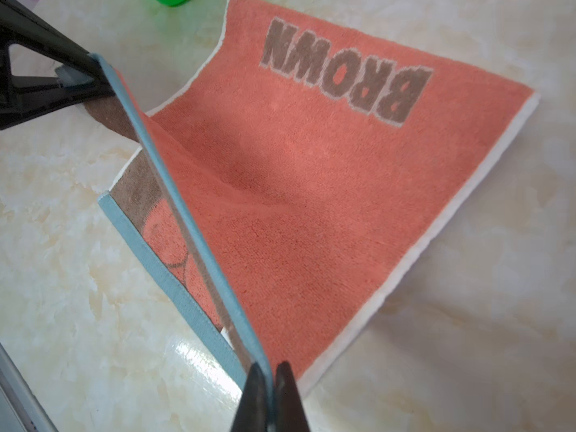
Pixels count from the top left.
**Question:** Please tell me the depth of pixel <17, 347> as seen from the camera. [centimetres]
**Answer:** About 23.9 centimetres.

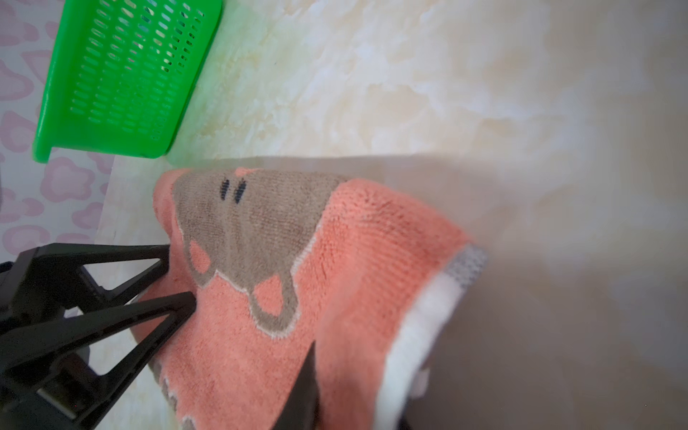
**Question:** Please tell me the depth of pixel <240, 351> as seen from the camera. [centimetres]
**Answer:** About 12.8 centimetres.

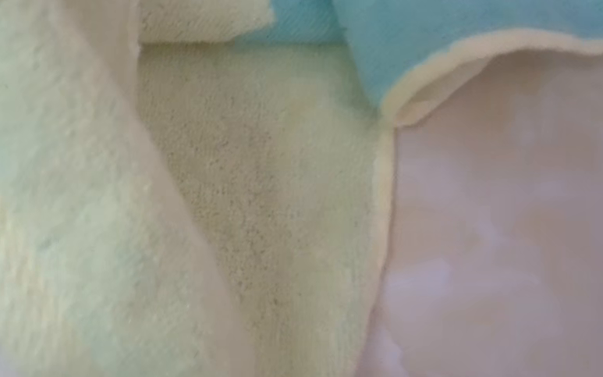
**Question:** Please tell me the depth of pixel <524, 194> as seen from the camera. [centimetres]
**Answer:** About 18.1 centimetres.

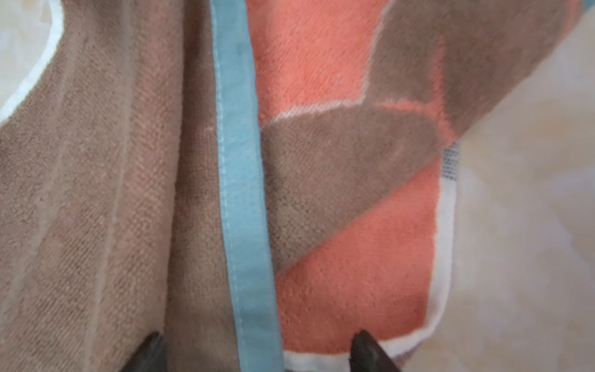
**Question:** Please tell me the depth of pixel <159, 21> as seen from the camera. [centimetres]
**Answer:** About 8.9 centimetres.

